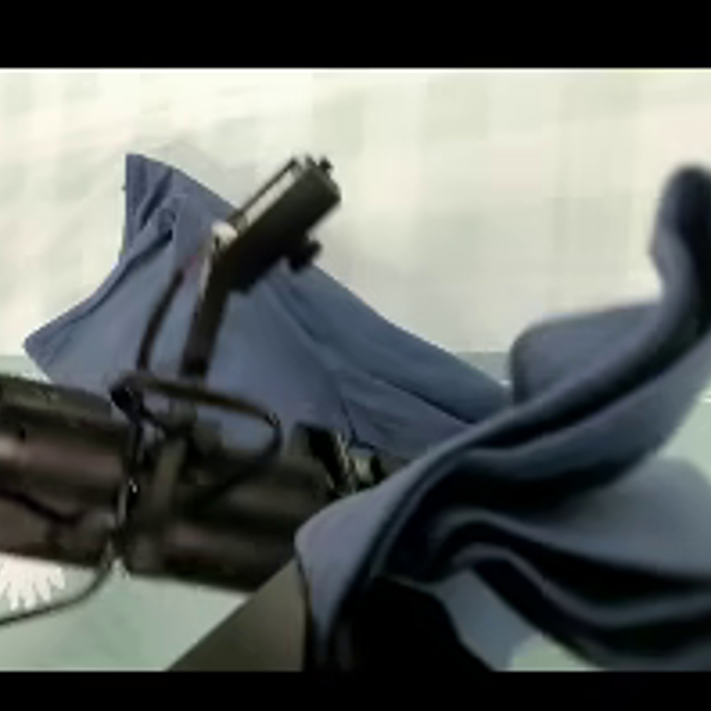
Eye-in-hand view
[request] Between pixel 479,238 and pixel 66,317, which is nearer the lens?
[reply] pixel 479,238
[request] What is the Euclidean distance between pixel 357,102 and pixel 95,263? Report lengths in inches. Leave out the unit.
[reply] 9.2
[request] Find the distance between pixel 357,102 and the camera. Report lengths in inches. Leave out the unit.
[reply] 19.6
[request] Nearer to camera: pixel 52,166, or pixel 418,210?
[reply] pixel 418,210
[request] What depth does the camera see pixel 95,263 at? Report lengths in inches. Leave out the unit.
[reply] 23.7
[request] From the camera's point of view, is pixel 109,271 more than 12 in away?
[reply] yes
